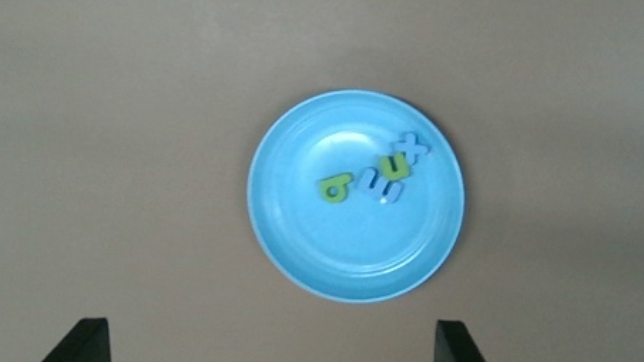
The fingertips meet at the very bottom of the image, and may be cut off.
Query: How far does the hand need to go straight ahead to be even with the blue plate seen at (354, 178)?
Result: I'd say 36.3 cm.
Query: Where is the blue plate seen at (354, 178) left-right relative to the gripper fingers, and how far?
Result: Something like 5.5 cm right.
